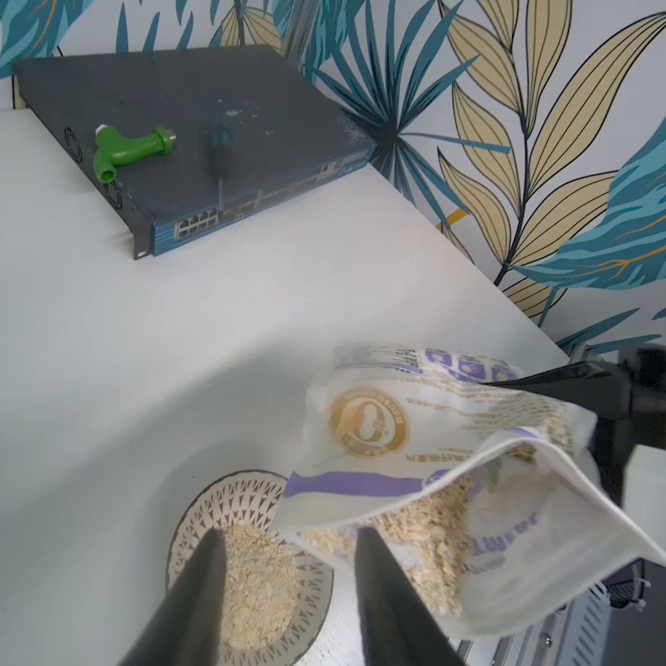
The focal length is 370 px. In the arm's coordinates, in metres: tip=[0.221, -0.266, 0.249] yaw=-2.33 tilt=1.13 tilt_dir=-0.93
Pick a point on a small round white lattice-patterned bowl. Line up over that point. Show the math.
Small round white lattice-patterned bowl: pixel (243, 495)
Going straight down, the gripper lands at: (178, 594)
Offset right in the image ≈ 0.035 m
Offset up in the image ≈ 0.058 m
Image right, in the arm's axes = (cos(yaw), sin(yaw)) = (cos(-2.33), sin(-2.33)) = (-0.688, -0.725)
Image up, in the arm's axes = (-sin(yaw), cos(yaw)) = (0.725, -0.688)
Move = offset right × image right + offset up × image up = 0.035 × (-0.688, -0.725) + 0.058 × (0.725, -0.688) = (0.018, -0.065) m
New position = tip + move = (0.221, -0.266) + (0.018, -0.065) = (0.239, -0.331) m
Length of the move = √(0.018² + (-0.065)²) = 0.067 m
Lined up already (within 0.02 m)? 0.067 ≥ 0.02, so no
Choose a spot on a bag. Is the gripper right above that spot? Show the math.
Bag: pixel (435, 459)
Going straight down, the gripper lands at: (178, 594)
Offset right in the image ≈ 0.080 m
Offset up in the image ≈ 0.039 m
Image right, in the arm's axes = (cos(yaw), sin(yaw)) = (cos(-2.33), sin(-2.33)) = (-0.688, -0.725)
Image up, in the arm's axes = (-sin(yaw), cos(yaw)) = (0.725, -0.688)
Move = offset right × image right + offset up × image up = 0.080 × (-0.688, -0.725) + 0.039 × (0.725, -0.688) = (-0.027, -0.085) m
New position = tip + move = (0.221, -0.266) + (-0.027, -0.085) = (0.194, -0.351) m
Length of the move = √((-0.027)² + (-0.085)²) = 0.089 m
Lined up (within 0.02 m)? 0.089 ≥ 0.02, so no
